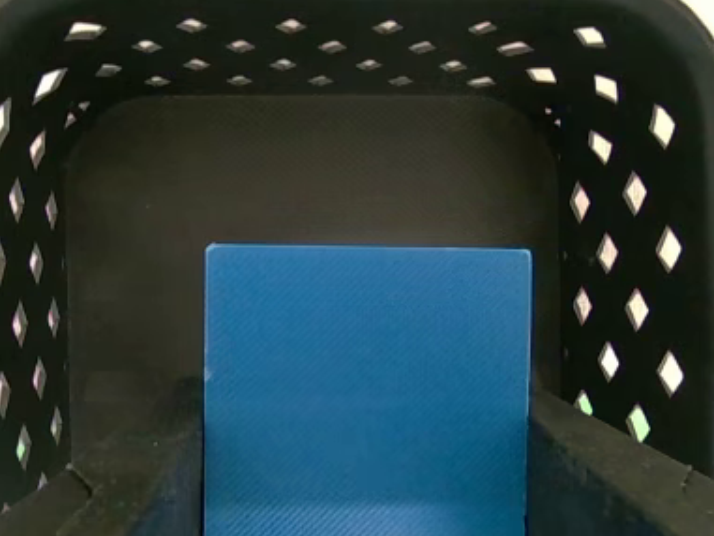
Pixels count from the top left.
the depth at the spot at pixel x=218, y=190, in inches? Reply in plain English.
=> It's roughly 6.9 in from the lens.
Can you tell how far the spot at pixel x=315, y=473 is from the camera, in inches? Reply in plain English.
=> Close to 3.7 in.
Tell me the distance between the camera and the spot at pixel x=454, y=340. Give it in inches. Reply in plain English.
=> Roughly 3.7 in from the viewpoint.
